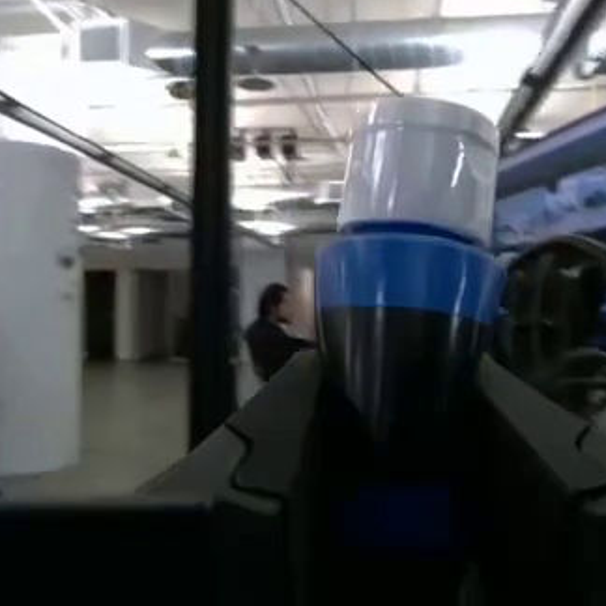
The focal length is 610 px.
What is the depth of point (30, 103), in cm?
397.4
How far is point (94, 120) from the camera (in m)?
4.398
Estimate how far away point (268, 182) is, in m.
5.021
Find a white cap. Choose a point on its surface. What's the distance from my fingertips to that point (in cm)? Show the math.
Where the fingertips would meet: pixel (387, 374), depth: about 10.9 cm
White cap: pixel (421, 161), depth: about 9.5 cm
Ahead = object depth - fingertip depth = 9.5 - 10.9 = -1.4 cm
Right of the fingertips: about 0.4 cm
Down from the fingertips: about -3.5 cm
Straight-line distance = sqrt(ahead^2 + right^2 + down^2) = sqrt((-1.4)^2 + 0.4^2 + (-3.5)^2) = 3.8 cm
